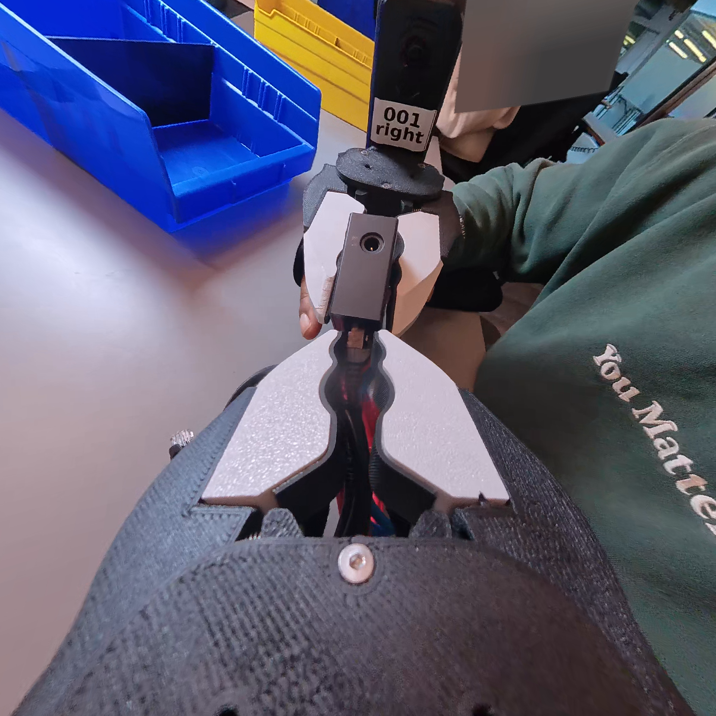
camera to the grey table at column 97, row 329 distance pls
Spell it out. -> twenty-one centimetres
Depth check: which is nearer the camera, the green sleeve at column 581, row 271 or the yellow bin at column 317, row 50? -> the green sleeve
please estimate depth for the switch at column 366, row 271
Spell it out. -> fourteen centimetres
distance camera pixel column 75, row 270
Spell it out. -> twenty-three centimetres
What's the depth to the blue bin at column 174, row 135? Spell it out. -> thirty-five centimetres
How far off is pixel column 620, row 126 from whoever took this picture? Spell it out. -> three hundred sixty-seven centimetres
Distance of pixel column 691, row 123 from the lens? Spell it out. -> twenty-six centimetres
Give me the depth of pixel column 66, row 237. Spell it out. -> twenty-four centimetres
